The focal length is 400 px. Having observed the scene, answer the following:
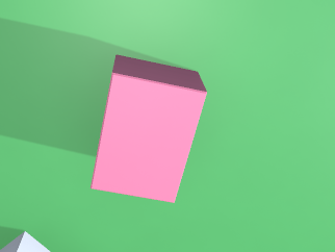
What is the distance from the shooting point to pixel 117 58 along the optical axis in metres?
0.23

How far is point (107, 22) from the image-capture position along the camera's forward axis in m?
0.23

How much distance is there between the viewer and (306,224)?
29.9 centimetres

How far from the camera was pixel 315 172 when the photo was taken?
280mm

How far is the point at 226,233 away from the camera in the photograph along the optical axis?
29.8 centimetres

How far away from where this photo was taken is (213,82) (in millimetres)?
247

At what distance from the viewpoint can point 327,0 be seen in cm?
23.1

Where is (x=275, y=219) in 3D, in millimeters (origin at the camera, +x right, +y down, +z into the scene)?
(79, 68, 295)

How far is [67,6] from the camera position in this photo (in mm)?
222

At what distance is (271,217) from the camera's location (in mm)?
294
